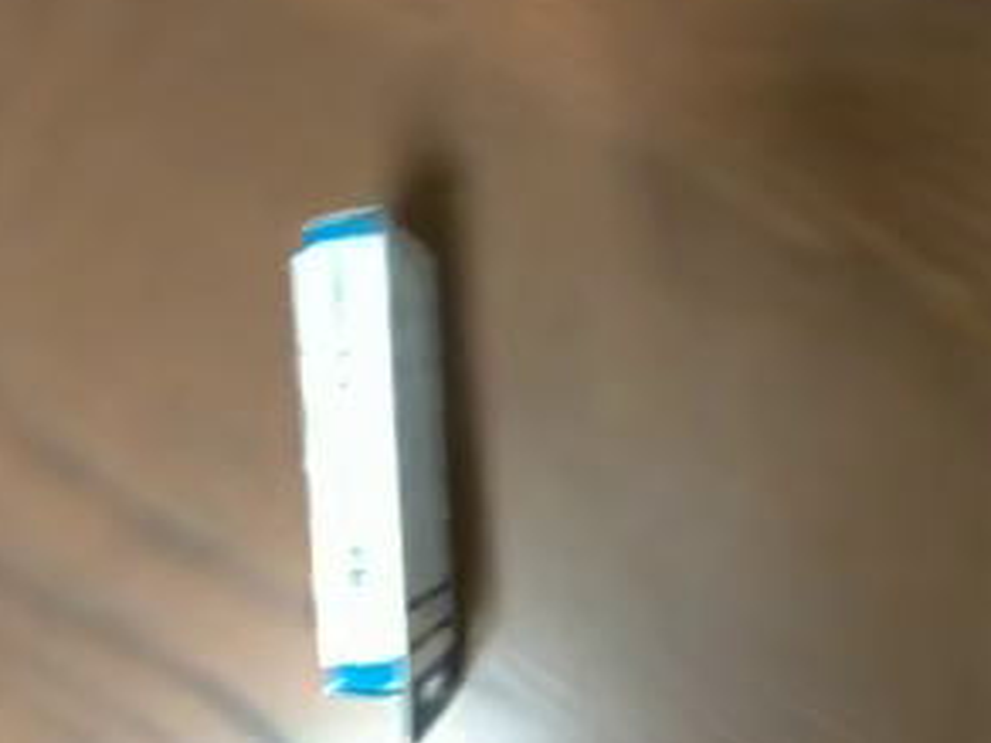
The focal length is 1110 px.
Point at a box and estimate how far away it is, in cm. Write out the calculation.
Position in the image: (368, 452)
Endpoints: (360, 208), (389, 695)
Span in pixels = √((389 − 360)² + (695 − 208)²) = 488 px
Actual span ≈ 13.4 cm
Depth = focal length × actual span / span in pixels = 1110 × 13.4 / 488 = 30.5 cm
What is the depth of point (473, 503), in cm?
37.1
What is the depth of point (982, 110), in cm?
36.2
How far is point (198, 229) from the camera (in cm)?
39.0
